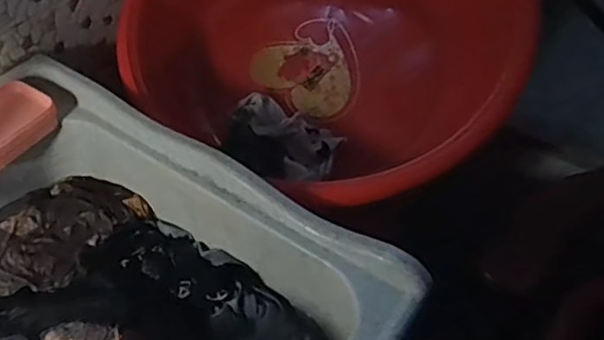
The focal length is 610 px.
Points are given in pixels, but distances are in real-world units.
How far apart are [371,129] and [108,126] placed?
0.367 m

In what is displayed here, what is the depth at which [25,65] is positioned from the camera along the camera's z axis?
74.8 centimetres

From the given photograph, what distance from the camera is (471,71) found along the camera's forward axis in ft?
2.564

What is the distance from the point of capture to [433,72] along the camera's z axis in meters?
0.826

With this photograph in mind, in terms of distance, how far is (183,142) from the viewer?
27.58 inches

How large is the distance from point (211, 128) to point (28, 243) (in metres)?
0.310

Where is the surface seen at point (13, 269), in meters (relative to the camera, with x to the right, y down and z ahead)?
(-0.335, 0.118, 0.665)

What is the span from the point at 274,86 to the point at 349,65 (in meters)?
0.118

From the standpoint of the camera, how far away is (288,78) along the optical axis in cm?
94.1

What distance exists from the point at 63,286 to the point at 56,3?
377 mm

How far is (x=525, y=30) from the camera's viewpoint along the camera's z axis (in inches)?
30.70

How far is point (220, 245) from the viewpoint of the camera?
723 mm

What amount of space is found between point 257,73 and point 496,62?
13.73 inches

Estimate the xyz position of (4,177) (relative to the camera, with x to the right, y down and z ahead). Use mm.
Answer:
(-367, 11, 699)

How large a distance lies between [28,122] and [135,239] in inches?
7.64

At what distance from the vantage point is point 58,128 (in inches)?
28.65

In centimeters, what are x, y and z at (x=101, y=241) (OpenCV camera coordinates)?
(-24.7, 8.9, 72.2)

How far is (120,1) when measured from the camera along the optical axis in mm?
868
